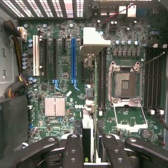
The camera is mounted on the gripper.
How far does the motherboard at <63, 69> sit from the surface at <110, 78> in centimetres? Format: JSON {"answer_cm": 10.8}
What distance is the surface at <167, 59> from the camera at in centimetres? Format: JSON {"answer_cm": 31.4}
Report the depth value at the motherboard at <63, 69>. Use centimetres. Format: JSON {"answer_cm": 30.8}
